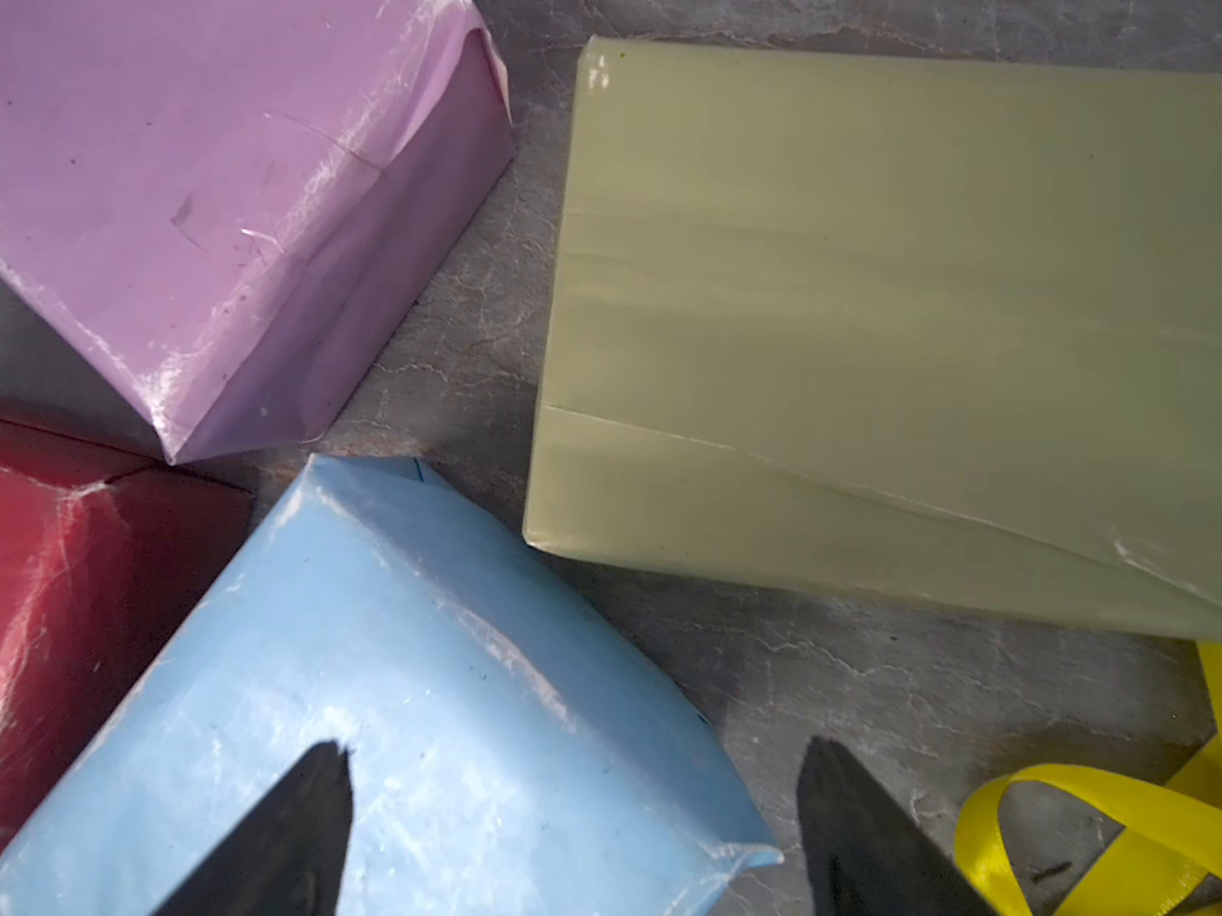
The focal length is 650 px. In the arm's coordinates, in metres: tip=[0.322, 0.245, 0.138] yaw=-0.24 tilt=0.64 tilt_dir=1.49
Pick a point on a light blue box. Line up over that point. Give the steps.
Light blue box: pixel (560, 827)
Going straight down, the gripper lands at: (602, 691)
Gap right in the picture ≈ -0.008 m
Gap up in the picture ≈ -0.023 m
Picture right, in the arm's axes = (cos(yaw), sin(yaw)) = (cos(-0.24), sin(-0.24)) = (0.971, -0.238)
Picture up, in the arm's axes = (-sin(yaw), cos(yaw)) = (0.238, 0.971)
Move = gap right * picture right + gap up * picture up = -0.008 * (0.971, -0.238) + (-0.023) * (0.238, 0.971) = (-0.013, -0.020) m
Goal = tip + move = (0.322, 0.245) + (-0.013, -0.020) = (0.309, 0.225) m
Length of the move = sqrt((-0.013)^2 + (-0.020)^2) = 0.024 m
Lined up already (within 0.02 m)? 0.024 >= 0.02, so no
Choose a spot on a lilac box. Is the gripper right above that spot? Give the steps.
Lilac box: pixel (201, 126)
Going straight down, the gripper lands at: (602, 691)
Gap right in the picture ≈ -0.105 m
Gap up in the picture ≈ 0.133 m
Picture right, in the arm's axes = (cos(yaw), sin(yaw)) = (cos(-0.24), sin(-0.24)) = (0.971, -0.238)
Picture up, in the arm's axes = (-sin(yaw), cos(yaw)) = (0.238, 0.971)
Move = gap right * picture right + gap up * picture up = -0.105 * (0.971, -0.238) + 0.133 * (0.238, 0.971) = (-0.070, 0.154) m
Goal = tip + move = (0.322, 0.245) + (-0.070, 0.154) = (0.252, 0.399) m
Length of the move = sqrt((-0.070)^2 + 0.154^2) = 0.169 m
Lined up (within 0.02 m)? 0.169 >= 0.02, so no
